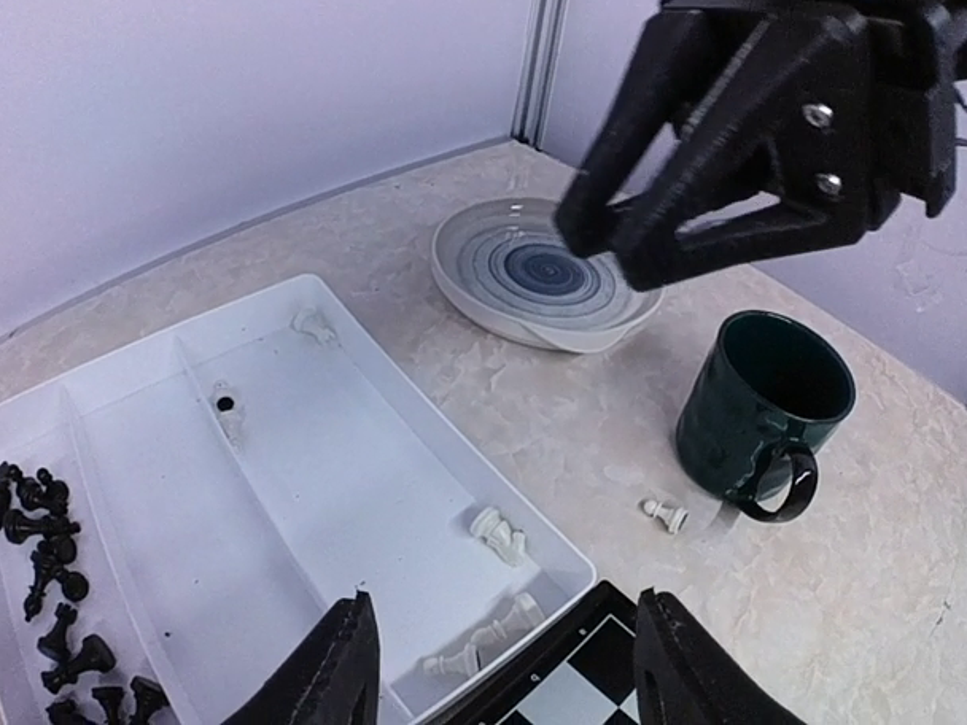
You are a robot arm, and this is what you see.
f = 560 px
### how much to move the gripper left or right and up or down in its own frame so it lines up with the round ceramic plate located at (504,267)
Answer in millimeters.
right by 6 mm; down by 53 mm

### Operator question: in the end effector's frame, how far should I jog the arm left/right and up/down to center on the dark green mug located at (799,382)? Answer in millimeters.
right by 189 mm; down by 74 mm

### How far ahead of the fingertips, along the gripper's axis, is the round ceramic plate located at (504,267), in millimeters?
roughly 363 mm

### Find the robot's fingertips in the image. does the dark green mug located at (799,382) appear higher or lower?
higher

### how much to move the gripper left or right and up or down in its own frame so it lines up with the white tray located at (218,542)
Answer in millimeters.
left by 142 mm; down by 113 mm

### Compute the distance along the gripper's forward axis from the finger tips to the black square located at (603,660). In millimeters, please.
roughly 73 mm

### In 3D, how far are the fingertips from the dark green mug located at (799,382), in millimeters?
roughly 293 mm

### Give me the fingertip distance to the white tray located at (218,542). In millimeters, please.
roughly 216 mm

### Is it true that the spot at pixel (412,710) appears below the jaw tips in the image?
yes

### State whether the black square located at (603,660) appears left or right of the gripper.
right

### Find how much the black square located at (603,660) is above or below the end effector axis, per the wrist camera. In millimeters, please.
down by 136 mm

